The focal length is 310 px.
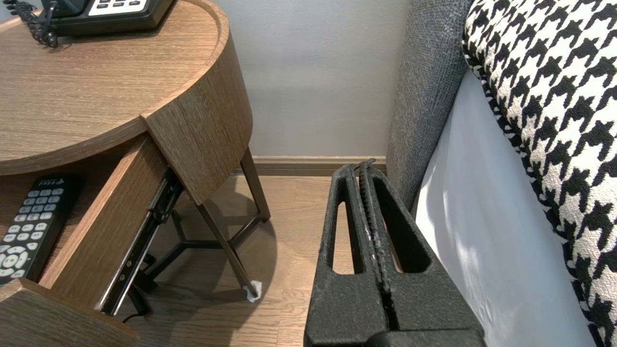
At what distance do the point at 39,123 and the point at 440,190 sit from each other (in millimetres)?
482

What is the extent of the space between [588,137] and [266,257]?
32.69 inches

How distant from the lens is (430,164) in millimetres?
492

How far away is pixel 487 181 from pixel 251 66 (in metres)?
0.62

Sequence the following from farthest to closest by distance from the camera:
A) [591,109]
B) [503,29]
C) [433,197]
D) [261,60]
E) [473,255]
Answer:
1. [261,60]
2. [433,197]
3. [473,255]
4. [503,29]
5. [591,109]

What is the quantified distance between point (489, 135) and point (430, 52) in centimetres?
13.7

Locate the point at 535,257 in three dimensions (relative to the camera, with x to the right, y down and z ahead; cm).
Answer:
(17.7, 6.4, 24.2)

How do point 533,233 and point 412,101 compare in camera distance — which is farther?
point 412,101

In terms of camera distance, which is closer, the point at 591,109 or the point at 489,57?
the point at 591,109

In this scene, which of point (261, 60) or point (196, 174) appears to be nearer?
point (196, 174)

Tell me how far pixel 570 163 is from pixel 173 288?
0.93 metres

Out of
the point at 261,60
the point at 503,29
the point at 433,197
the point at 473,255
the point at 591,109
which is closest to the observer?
the point at 591,109

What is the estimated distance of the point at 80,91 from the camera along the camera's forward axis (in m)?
0.35

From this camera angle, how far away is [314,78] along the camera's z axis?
769 millimetres

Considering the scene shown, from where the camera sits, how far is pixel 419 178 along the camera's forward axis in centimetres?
55.2

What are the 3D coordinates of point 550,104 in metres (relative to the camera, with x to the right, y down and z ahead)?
(0.150, -0.045, 0.192)

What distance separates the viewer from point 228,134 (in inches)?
16.48

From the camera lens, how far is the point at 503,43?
22.8cm

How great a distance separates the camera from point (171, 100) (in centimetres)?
31.7

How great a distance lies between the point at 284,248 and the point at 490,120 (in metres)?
0.72

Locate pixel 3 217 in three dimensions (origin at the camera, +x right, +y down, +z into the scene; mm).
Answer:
(-350, 48, 349)

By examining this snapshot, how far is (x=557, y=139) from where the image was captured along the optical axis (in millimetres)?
190

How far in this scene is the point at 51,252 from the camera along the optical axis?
1.088 feet
